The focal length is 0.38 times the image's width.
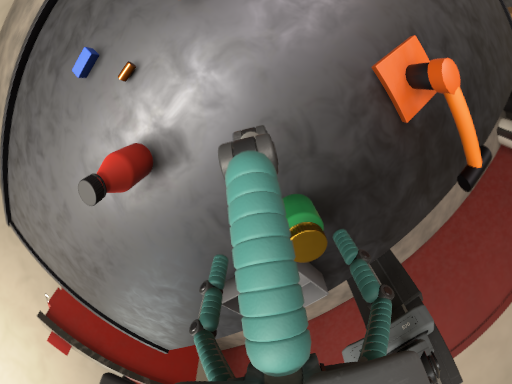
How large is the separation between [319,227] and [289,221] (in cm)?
4.1

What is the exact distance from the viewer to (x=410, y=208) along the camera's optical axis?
33.0 cm

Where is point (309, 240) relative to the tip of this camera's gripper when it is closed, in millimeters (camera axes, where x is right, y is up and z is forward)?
(51, -36, 58)

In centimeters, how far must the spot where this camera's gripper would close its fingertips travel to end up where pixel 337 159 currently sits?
17.7

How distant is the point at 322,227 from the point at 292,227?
0.160 ft

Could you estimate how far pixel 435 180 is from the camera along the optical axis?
0.301 meters

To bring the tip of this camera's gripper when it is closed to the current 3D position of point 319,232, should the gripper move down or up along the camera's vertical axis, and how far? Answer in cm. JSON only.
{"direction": "down", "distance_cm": 2.5}

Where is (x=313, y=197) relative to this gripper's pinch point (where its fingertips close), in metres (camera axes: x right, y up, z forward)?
(0.080, 0.016, 0.141)

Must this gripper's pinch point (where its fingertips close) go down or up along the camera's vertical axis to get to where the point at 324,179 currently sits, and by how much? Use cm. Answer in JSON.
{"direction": "up", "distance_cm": 4.5}

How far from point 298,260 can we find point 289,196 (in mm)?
102

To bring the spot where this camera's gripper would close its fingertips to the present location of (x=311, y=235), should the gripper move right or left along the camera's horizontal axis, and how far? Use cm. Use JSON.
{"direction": "right", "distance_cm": 5.2}

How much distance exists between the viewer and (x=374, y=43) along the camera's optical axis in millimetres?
202

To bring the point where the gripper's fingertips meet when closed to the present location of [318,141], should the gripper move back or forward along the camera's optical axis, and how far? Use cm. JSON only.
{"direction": "forward", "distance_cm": 10.1}

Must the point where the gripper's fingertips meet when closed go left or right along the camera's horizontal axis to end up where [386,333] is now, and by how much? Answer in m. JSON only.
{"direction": "right", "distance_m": 0.059}

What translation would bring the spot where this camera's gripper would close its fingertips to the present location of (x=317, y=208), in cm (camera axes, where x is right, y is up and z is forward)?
(9.0, -0.4, 15.0)

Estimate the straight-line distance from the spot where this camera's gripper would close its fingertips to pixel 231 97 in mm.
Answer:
180

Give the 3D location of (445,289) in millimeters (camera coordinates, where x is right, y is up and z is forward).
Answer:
(1766, -909, 1024)

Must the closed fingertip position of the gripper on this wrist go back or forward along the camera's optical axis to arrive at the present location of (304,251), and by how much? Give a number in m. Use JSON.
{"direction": "forward", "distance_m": 0.066}

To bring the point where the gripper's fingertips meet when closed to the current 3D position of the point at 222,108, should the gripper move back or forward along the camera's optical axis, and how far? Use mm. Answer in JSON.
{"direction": "forward", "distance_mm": 81}

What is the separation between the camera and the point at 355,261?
0.139 meters
